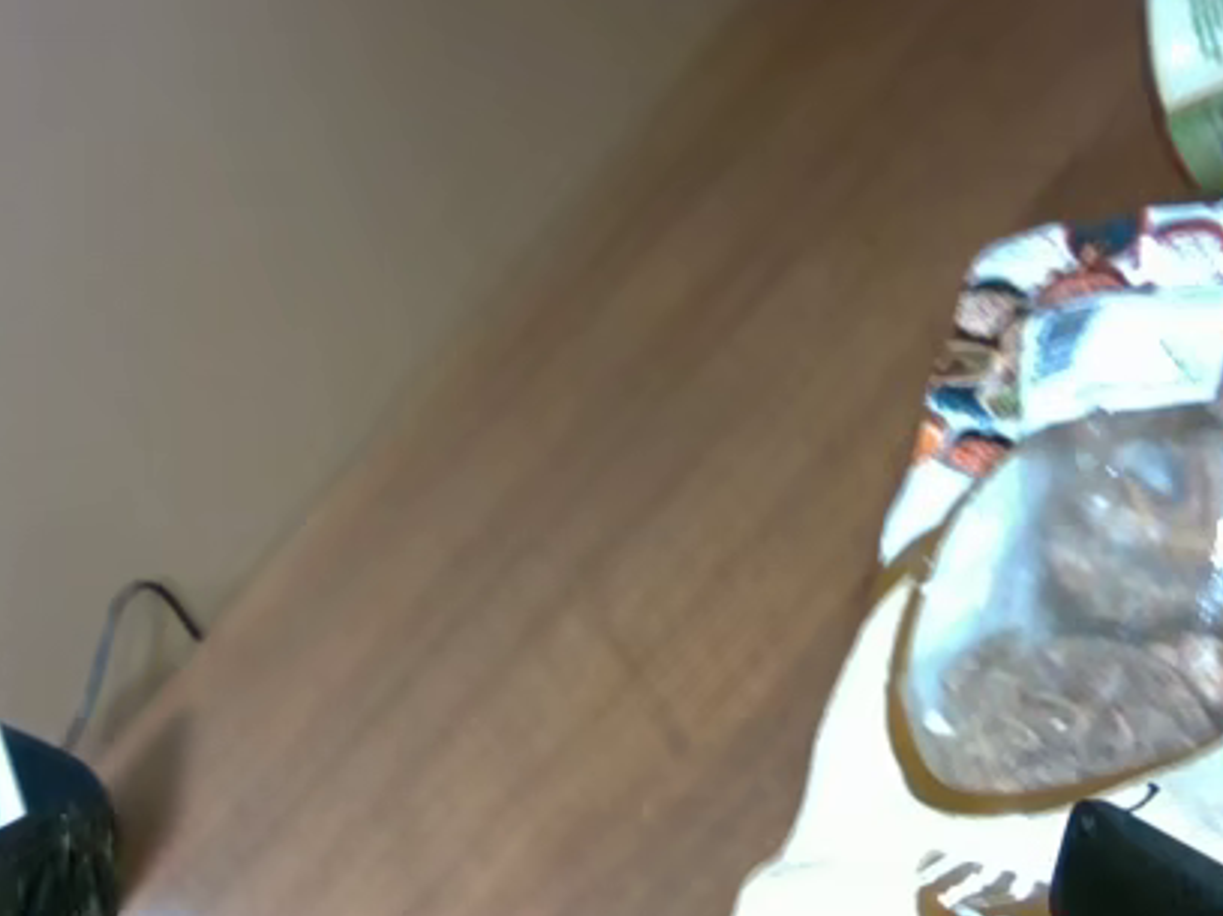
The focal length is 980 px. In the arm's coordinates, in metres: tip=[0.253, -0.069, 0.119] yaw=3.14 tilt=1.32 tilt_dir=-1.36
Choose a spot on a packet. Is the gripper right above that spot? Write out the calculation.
Packet: pixel (1212, 629)
Where the gripper would land: below the image
Offset right in the image ≈ 0.054 m
Offset up in the image ≈ 0.079 m
Image right, in the arm's axes = (cos(yaw), sin(yaw)) = (cos(3.14), sin(3.14)) = (-1.000, 0.002)
Image up, in the arm's axes = (-sin(yaw), cos(yaw)) = (-0.002, -1.000)
Move = offset right * image right + offset up * image up = 0.054 * (-1.000, 0.002) + 0.079 * (-0.002, -1.000) = (-0.054, -0.079) m
Goal = tip + move = (0.253, -0.069) + (-0.054, -0.079) = (0.199, -0.148) m
Length of the move = sqrt((-0.054)^2 + (-0.079)^2) = 0.096 m
Lined up (within 0.02 m)? 0.096 >= 0.02, so no
